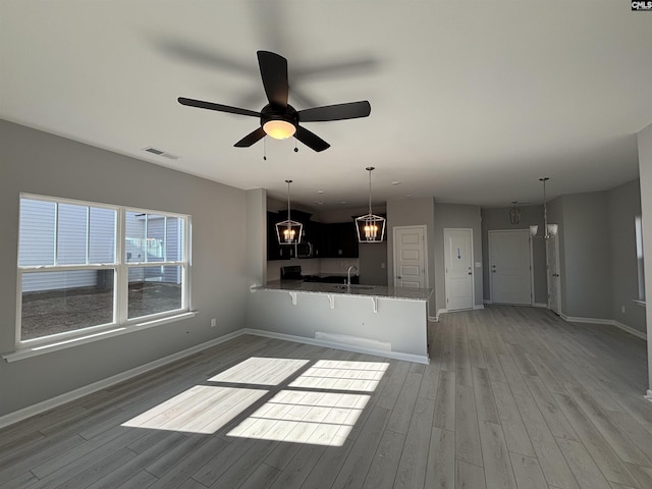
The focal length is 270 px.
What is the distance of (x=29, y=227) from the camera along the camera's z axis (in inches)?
101

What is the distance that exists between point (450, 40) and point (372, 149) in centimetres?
164

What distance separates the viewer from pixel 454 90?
6.51 feet

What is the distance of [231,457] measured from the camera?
196 centimetres

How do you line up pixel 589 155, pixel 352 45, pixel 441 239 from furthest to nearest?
pixel 441 239
pixel 589 155
pixel 352 45

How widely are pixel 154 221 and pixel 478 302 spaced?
23.8 ft

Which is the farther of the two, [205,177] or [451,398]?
[205,177]

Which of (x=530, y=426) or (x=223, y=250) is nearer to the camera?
(x=530, y=426)

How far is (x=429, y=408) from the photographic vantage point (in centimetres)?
255

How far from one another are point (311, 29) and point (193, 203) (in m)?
3.33

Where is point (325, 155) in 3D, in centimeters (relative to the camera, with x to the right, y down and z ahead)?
(-1, -113, 335)

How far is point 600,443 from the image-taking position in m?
2.04

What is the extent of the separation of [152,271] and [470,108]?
4.15m

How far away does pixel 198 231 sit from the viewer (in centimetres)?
415

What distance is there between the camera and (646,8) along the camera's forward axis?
130 centimetres

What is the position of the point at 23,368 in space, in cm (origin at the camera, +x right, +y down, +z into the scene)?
(-278, 114, 245)

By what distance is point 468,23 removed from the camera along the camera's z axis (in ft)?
4.63

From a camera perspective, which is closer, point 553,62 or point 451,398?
point 553,62

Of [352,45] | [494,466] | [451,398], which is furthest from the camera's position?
[451,398]

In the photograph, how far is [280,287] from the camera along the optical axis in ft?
15.2

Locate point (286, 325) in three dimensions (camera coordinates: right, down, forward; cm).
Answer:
(-68, 141, 464)

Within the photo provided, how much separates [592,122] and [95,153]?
5.12 metres

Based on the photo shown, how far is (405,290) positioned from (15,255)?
14.6ft
